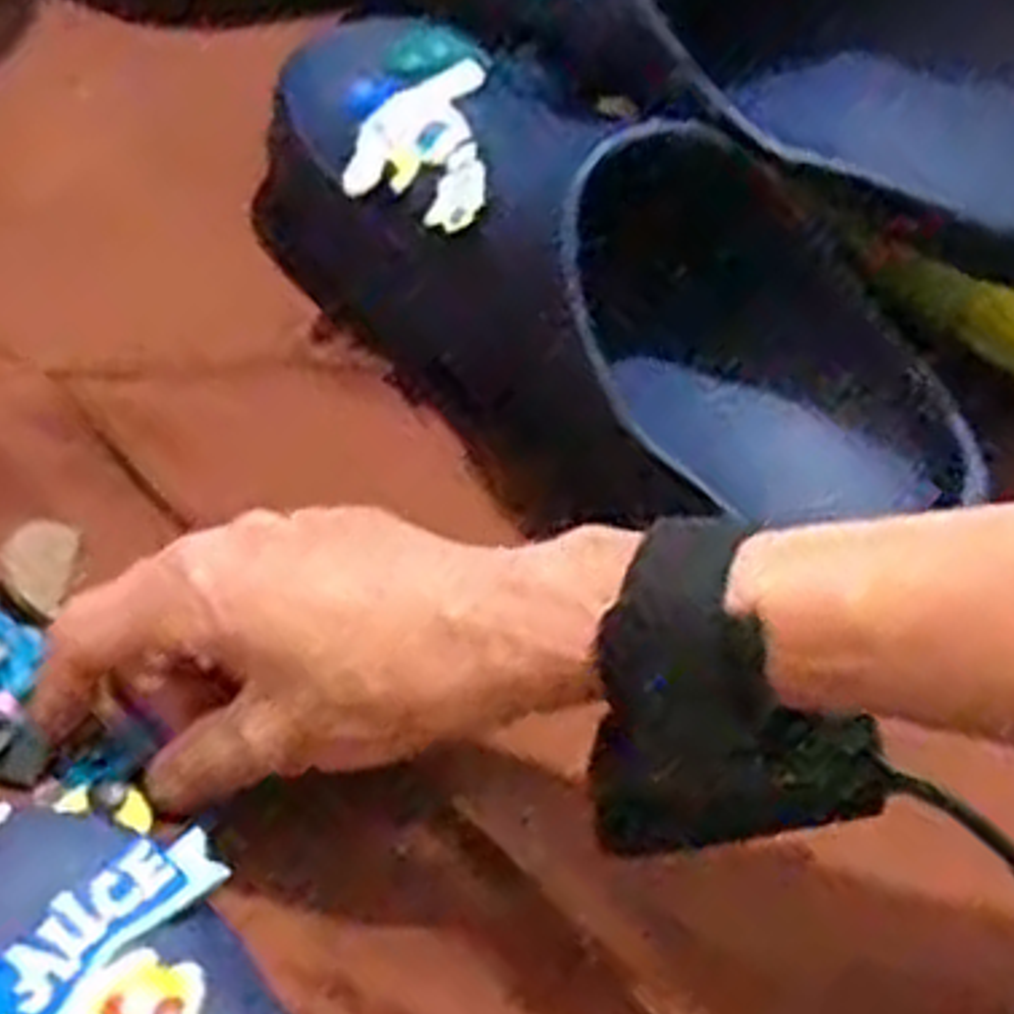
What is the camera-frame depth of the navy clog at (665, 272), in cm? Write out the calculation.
Edges: (345, 21), (921, 513)
Physical span parallel to the image plane ≈ 22.2 cm
Span in the image = √((921 - 345)² + (513 - 21)²) = 758 px
Focal length ≈ 1740 px
Depth = focal length · physical span / span in the image = 1740 · 22.2 / 758 = 51.0 cm
